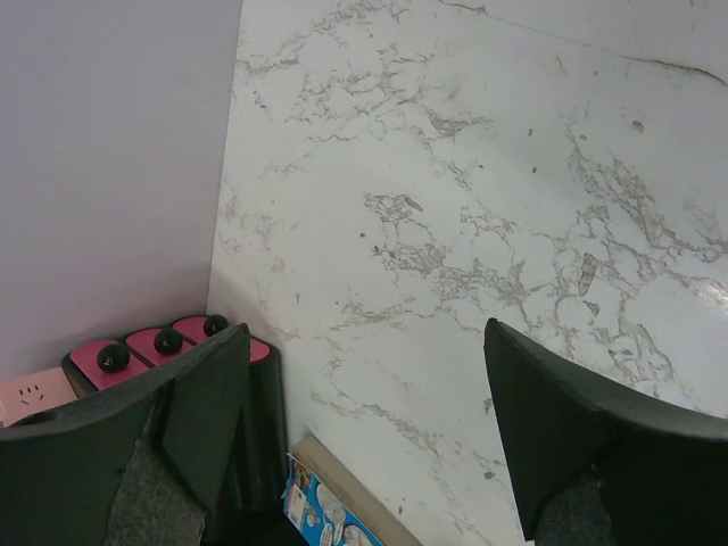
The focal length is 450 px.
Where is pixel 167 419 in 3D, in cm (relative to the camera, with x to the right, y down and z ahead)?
(-4.1, 2.9, 8.9)

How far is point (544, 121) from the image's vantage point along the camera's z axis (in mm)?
266

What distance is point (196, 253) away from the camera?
0.568 meters

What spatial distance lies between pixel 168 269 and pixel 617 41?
51.0 cm

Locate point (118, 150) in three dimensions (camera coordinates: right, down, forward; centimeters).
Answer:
(-24.7, -12.2, 43.4)

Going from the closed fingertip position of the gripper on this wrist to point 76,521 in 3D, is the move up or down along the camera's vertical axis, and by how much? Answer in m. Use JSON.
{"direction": "down", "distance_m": 0.018}

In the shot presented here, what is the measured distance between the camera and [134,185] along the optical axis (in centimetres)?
46.4

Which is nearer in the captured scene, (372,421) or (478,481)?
(478,481)

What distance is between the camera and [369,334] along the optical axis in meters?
0.411

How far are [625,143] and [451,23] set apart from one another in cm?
13.9

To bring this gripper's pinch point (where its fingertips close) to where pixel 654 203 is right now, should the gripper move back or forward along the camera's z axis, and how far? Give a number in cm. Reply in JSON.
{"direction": "forward", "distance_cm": 8.7}

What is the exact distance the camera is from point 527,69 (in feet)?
0.874

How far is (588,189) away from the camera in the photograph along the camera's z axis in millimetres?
257

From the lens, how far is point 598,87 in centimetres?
24.2

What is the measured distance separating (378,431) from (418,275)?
17.2 centimetres

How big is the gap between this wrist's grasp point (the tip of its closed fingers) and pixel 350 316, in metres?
0.276

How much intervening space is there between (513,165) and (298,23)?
241 millimetres

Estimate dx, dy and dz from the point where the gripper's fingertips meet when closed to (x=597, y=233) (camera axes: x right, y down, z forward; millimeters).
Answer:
(134, -43, 109)

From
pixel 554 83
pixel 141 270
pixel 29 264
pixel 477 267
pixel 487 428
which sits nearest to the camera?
pixel 554 83

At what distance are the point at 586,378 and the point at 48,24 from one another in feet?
1.453

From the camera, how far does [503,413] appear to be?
5.11 inches

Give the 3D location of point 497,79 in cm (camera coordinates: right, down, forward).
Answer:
(8.0, -12.4, 28.0)

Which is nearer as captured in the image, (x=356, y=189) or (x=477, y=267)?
(x=477, y=267)

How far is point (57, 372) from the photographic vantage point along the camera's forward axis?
479mm

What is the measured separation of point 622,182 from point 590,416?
0.209 metres

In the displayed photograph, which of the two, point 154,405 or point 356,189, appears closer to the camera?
point 154,405

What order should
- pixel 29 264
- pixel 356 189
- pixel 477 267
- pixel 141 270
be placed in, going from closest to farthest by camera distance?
1. pixel 477 267
2. pixel 356 189
3. pixel 29 264
4. pixel 141 270
